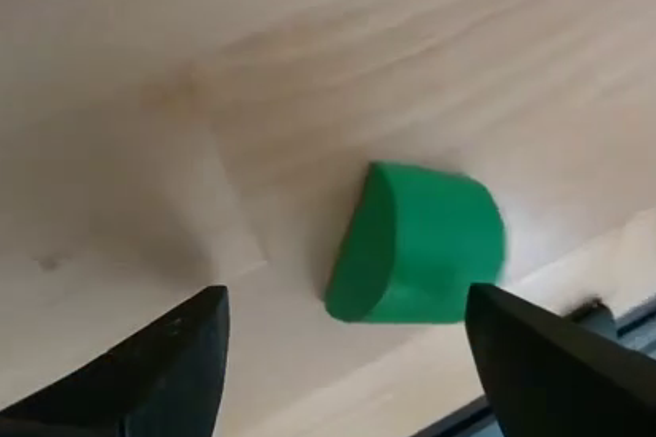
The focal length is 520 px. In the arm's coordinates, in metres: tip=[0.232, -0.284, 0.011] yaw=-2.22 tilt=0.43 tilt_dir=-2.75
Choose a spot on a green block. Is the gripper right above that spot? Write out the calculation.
Green block: at (424, 237)
Where the gripper would land: (311, 264)
Error right in the image ≈ 0.018 m
Error up in the image ≈ 0.014 m
Image right, in the arm's axes = (cos(yaw), sin(yaw)) = (cos(-2.22), sin(-2.22)) = (-0.605, -0.797)
Image up, in the arm's axes = (-sin(yaw), cos(yaw)) = (0.797, -0.605)
Move = error right × image right + error up × image up = 0.018 × (-0.605, -0.797) + 0.014 × (0.797, -0.605) = (0.000, -0.023) m
Target = tip + move = (0.232, -0.284) + (0.000, -0.023) = (0.232, -0.307) m
Length of the move = √(0.000² + (-0.023)²) = 0.023 m
Lined up (within 0.02 m)? 0.023 ≥ 0.02, so no
